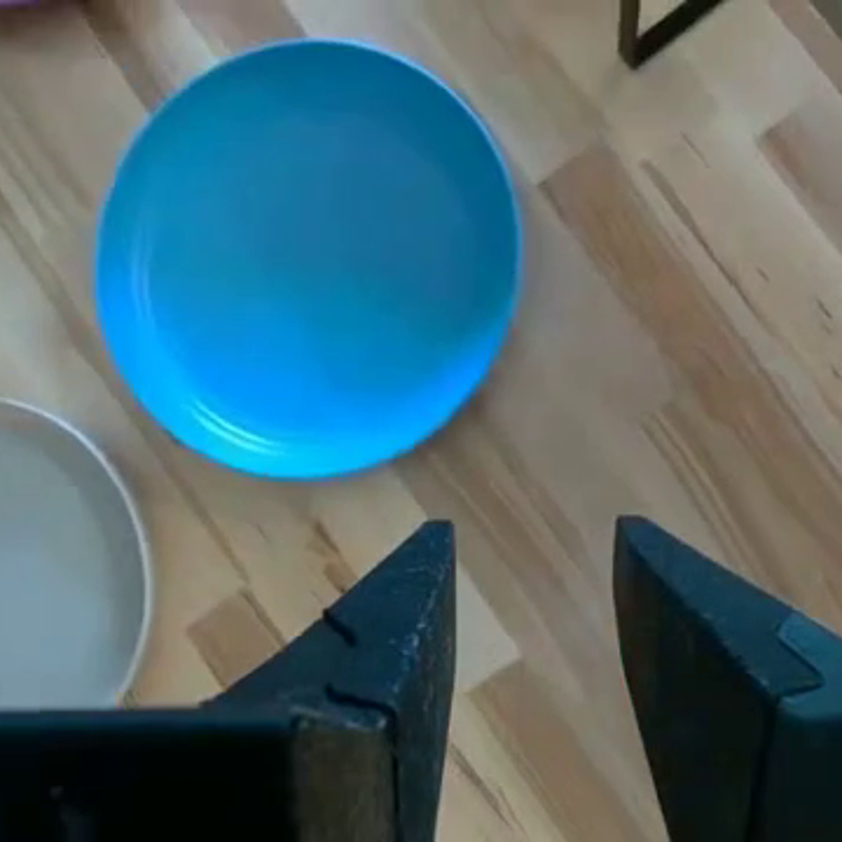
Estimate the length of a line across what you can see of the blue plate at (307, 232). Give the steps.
Actual size ≈ 19.8 cm
Edge pixels: (99, 258), (520, 258)
Size in pixels = 520 - 99 = 421 px
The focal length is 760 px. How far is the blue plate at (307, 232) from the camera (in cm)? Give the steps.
Depth = focal length * actual size / size in pixels = 760 * 19.8 / 421 = 35.7 cm
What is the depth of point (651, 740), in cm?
9.0
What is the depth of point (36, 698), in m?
0.381
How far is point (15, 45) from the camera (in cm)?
39.4
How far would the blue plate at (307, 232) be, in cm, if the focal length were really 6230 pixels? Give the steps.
Depth = focal length * actual size / size in pixels = 6230 * 19.8 / 421 = 293.0 cm
